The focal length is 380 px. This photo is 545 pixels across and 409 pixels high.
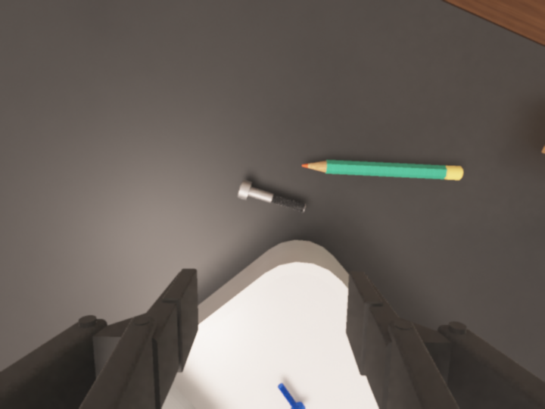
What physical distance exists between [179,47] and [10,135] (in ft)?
0.510

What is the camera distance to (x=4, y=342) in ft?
1.149

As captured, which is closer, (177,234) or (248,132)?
(248,132)

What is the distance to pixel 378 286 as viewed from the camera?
32.2cm

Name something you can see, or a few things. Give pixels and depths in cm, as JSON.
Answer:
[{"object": "bolt", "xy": [267, 197], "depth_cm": 29.9}, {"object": "pencil", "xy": [387, 169], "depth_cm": 29.2}]

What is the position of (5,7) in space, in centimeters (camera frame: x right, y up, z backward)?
(-20.2, 14.9, -28.9)

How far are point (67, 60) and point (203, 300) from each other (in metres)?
0.220

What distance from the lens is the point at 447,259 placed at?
0.315m

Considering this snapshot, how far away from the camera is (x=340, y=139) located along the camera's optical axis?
299mm

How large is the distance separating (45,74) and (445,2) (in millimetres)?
305

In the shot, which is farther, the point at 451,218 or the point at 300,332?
the point at 300,332

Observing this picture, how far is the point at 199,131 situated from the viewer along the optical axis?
302mm

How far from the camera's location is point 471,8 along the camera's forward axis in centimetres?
64.8

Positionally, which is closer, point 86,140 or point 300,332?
point 86,140

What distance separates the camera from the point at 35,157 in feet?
1.026

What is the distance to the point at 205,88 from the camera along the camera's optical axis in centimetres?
29.5

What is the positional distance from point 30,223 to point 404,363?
333 millimetres

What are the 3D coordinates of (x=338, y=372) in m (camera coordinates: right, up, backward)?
(0.058, -0.148, -0.338)
